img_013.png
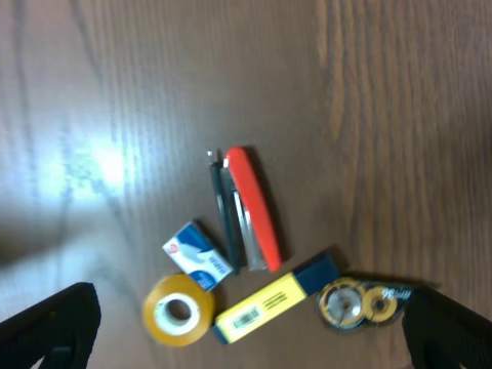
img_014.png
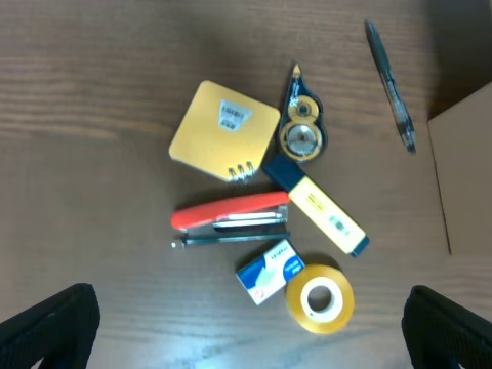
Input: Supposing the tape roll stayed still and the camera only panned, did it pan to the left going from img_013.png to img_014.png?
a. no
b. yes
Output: b
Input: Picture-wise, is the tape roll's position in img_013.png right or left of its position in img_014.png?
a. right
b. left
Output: b
